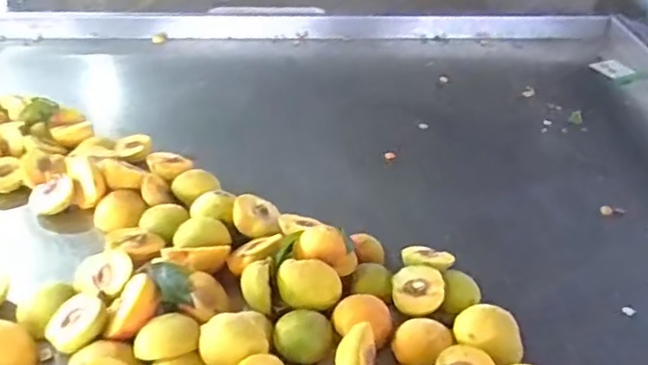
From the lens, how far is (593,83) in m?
1.024

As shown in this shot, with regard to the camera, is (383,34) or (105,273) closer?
(105,273)

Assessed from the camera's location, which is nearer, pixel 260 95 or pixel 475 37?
pixel 260 95

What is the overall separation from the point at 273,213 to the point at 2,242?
1.111 ft

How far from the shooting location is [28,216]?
775 millimetres

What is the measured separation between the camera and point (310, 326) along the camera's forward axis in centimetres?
58.6

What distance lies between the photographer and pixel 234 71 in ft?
3.747

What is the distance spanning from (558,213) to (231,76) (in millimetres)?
658

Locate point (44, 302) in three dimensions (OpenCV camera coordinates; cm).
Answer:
(-28.4, 12.2, 61.1)

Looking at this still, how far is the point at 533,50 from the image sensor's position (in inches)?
48.78

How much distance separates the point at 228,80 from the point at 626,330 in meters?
0.810

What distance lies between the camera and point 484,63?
47.15 inches

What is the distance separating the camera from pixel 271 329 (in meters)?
0.591

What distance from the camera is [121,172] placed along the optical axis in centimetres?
77.4

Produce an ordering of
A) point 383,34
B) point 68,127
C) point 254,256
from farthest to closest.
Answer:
point 383,34 > point 68,127 > point 254,256

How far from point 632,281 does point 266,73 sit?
0.711 m

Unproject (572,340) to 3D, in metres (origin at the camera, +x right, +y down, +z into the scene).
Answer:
(0.255, 0.162, 0.618)

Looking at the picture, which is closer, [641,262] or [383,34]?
[641,262]

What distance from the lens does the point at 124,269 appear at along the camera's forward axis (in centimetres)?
63.7

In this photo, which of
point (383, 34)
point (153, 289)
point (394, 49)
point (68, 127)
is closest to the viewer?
point (153, 289)

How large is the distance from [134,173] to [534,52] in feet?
2.822

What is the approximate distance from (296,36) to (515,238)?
0.693 meters

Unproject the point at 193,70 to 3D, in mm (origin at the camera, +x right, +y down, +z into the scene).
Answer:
(-262, -226, 1212)
